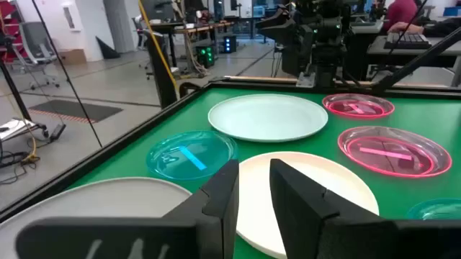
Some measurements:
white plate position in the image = (335, 184)
